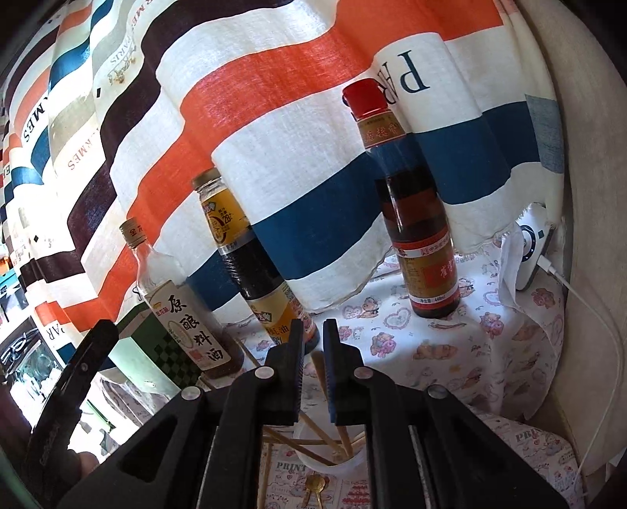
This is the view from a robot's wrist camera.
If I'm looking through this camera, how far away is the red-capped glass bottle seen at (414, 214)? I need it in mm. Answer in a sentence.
I'd estimate 207 mm.

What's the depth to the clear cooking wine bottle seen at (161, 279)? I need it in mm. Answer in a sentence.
That's 253 mm.

